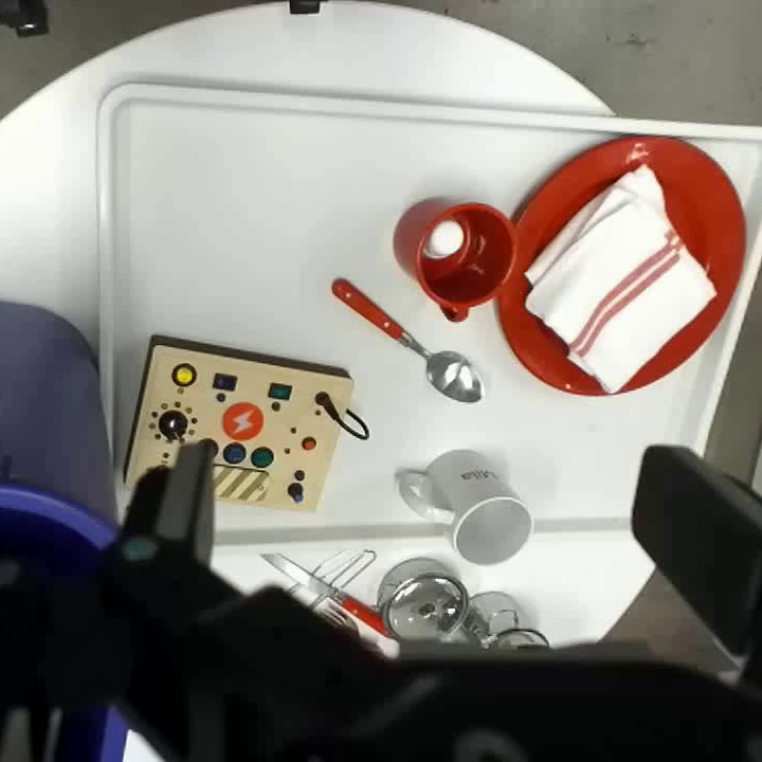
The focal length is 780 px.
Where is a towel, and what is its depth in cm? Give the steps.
Location: (624, 289)
Edge pixels: (561, 336), (673, 229)
Size in pixels = √((673 − 561)² + (336 − 229)²) = 155 px
Physical size ≈ 13.7 cm
Depth = focal length × physical size ÷ size in pixels = 780 × 13.7 ÷ 155 = 68.9 cm
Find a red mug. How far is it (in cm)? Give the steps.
Location: (459, 276)
Edge pixels: (420, 202), (496, 290)
Size in pixels = √((496 − 420)² + (290 − 202)²) = 116 px
Physical size ≈ 10.5 cm
Depth = focal length × physical size ÷ size in pixels = 780 × 10.5 ÷ 116 = 70.6 cm
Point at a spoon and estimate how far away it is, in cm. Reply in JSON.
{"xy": [450, 374], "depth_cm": 77.7}
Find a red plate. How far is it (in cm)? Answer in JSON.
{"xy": [704, 210], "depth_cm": 75.0}
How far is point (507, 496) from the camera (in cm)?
76.2
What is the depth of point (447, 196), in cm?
72.3
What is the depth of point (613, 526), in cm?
90.1
